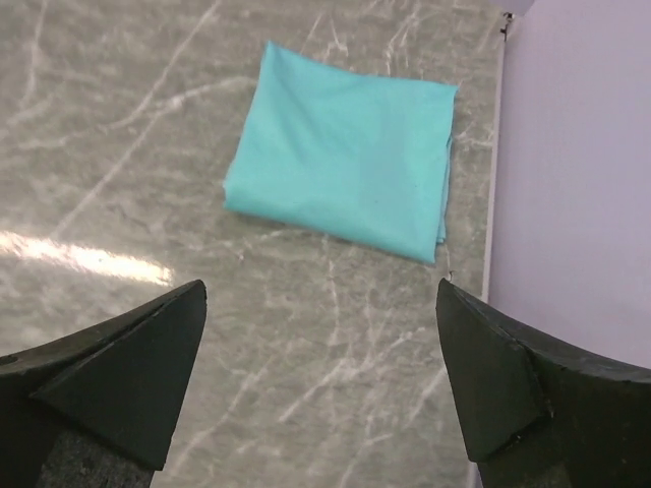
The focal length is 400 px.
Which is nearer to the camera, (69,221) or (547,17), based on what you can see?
(69,221)

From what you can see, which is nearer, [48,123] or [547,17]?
[48,123]

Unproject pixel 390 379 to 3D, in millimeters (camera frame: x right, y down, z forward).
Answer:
(56, 136, 395)

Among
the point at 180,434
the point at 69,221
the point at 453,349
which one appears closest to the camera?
the point at 453,349

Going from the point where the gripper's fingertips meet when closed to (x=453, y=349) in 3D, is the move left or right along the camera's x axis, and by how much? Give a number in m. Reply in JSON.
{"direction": "right", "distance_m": 0.044}

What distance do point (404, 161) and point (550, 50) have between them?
0.743ft

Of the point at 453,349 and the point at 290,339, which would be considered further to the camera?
the point at 290,339

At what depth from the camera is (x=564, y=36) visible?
1.449 feet

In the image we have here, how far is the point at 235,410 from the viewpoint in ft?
1.187

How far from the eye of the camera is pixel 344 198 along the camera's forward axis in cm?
38.9

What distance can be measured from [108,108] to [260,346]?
0.290 metres

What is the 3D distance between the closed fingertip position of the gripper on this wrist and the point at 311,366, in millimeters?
256

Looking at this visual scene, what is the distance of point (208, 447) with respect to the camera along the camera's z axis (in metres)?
0.350

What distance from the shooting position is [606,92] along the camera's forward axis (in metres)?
0.357

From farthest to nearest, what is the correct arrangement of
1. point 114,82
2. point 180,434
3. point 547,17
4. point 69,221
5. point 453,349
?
1. point 547,17
2. point 114,82
3. point 69,221
4. point 180,434
5. point 453,349

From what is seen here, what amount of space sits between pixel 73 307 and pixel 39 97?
0.720ft

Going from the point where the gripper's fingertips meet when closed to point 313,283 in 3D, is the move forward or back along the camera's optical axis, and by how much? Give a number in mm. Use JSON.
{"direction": "forward", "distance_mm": 255}

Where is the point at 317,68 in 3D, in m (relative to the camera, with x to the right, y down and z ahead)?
(-0.017, -0.195, 0.447)

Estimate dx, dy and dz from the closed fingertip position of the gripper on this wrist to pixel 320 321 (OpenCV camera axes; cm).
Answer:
(-0.7, 6.0, 24.7)

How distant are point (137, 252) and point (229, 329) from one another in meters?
0.115

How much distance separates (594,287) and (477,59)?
0.339 meters

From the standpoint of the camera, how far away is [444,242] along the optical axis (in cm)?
44.3

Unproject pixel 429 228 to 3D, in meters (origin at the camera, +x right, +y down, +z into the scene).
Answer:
(0.100, -0.014, 0.415)

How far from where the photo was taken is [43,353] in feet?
0.270

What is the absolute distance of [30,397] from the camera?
65 millimetres

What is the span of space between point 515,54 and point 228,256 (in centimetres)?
46.0

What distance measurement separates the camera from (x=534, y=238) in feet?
1.342
